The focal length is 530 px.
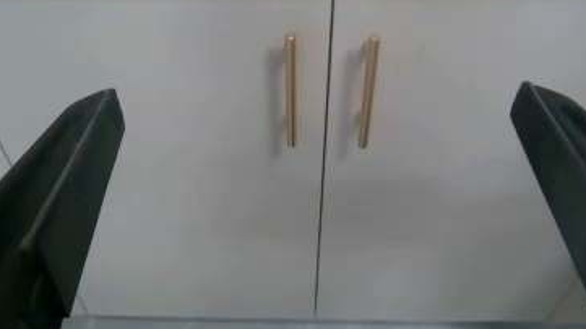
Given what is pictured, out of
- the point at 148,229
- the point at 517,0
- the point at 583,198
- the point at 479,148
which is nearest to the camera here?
the point at 583,198

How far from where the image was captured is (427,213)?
0.717 m

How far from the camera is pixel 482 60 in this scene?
0.529 m

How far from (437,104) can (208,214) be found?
34.1cm

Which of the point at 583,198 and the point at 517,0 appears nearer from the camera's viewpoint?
the point at 583,198

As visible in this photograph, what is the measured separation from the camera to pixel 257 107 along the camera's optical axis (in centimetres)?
57.8

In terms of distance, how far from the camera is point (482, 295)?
87.6 centimetres

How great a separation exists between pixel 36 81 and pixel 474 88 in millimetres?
475

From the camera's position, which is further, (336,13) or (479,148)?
(479,148)

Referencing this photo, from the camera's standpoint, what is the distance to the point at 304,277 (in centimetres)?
84.4

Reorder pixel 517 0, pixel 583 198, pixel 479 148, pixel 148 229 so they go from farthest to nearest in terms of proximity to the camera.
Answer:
pixel 148 229 > pixel 479 148 > pixel 517 0 > pixel 583 198

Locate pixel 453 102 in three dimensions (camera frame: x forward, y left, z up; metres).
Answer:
(0.571, -0.175, 0.068)

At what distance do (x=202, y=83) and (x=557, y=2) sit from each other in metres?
0.359

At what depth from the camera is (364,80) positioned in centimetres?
52.2

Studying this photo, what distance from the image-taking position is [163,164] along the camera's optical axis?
2.125 ft

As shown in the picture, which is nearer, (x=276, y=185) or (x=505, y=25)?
(x=505, y=25)

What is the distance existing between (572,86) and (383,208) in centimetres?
27.6

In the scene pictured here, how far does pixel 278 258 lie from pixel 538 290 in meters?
0.429

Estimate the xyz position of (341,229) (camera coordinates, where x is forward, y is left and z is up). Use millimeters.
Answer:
(746, -67, -91)

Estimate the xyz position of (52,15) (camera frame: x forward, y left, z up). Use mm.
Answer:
(491, 236, 146)

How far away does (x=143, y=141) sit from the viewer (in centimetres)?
61.7

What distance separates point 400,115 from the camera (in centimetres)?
58.6

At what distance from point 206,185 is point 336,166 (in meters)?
0.170
